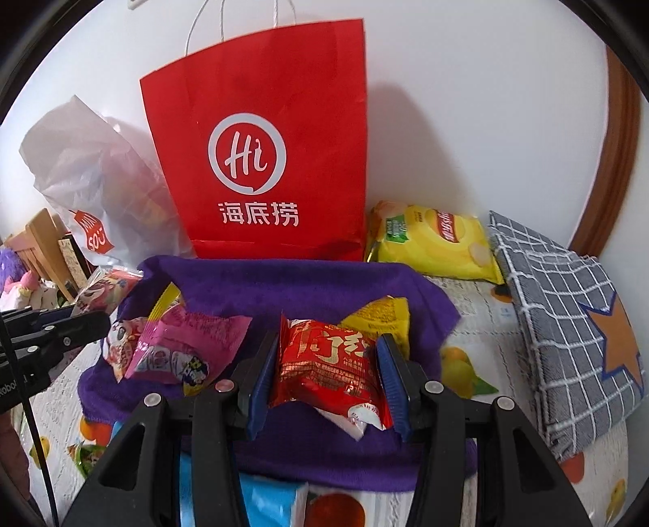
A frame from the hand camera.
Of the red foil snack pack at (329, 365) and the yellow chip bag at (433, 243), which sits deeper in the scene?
The yellow chip bag
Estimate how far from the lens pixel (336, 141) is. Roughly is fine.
18 cm
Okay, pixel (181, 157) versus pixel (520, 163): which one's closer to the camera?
Pixel (181, 157)
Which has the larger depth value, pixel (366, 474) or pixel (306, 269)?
Pixel (306, 269)
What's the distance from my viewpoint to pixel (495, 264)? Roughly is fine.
28 cm
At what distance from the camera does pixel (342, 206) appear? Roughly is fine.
22 cm
